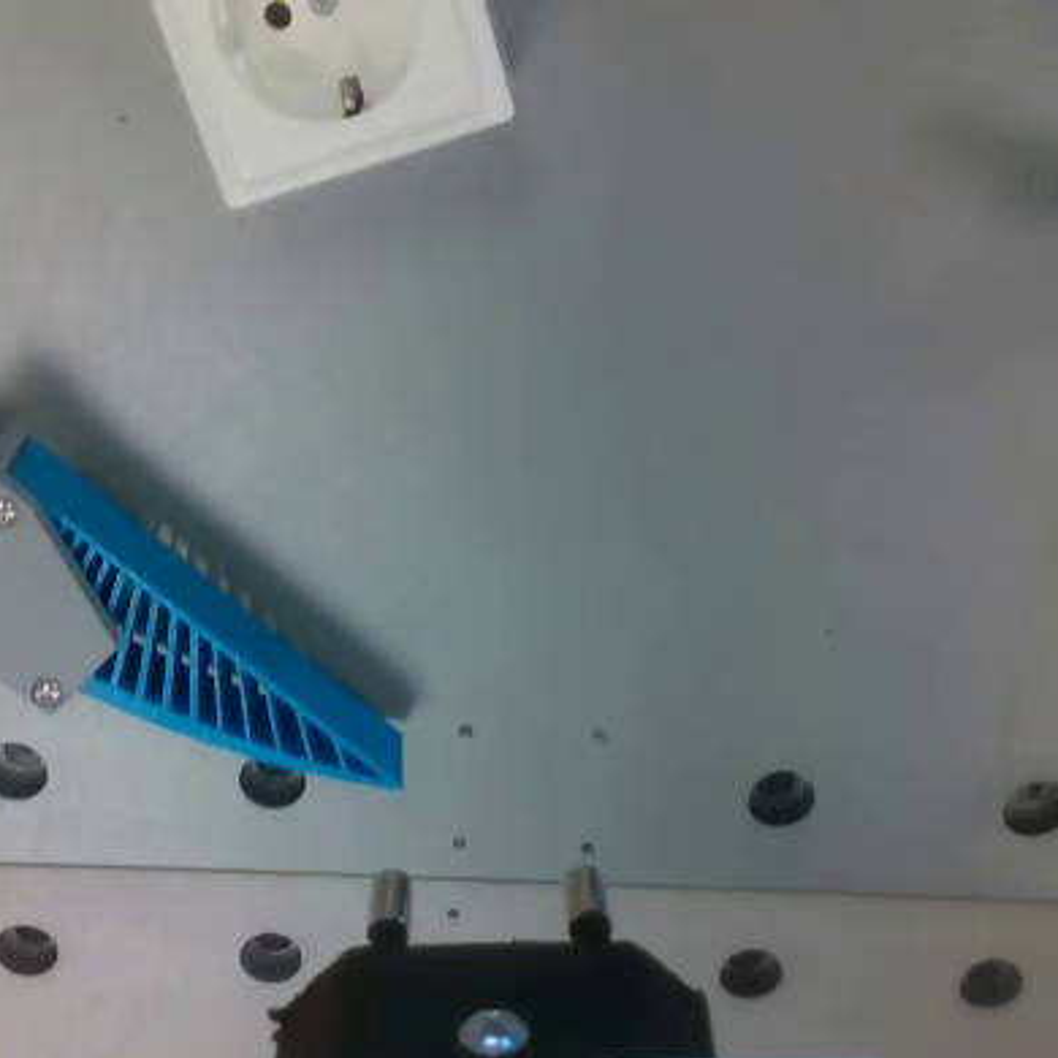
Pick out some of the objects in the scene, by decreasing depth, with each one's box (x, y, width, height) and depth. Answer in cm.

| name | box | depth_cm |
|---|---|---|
| blue gray plastic part | [8, 437, 396, 352] | 39.9 |
| white power socket | [152, 0, 361, 206] | 32.1 |

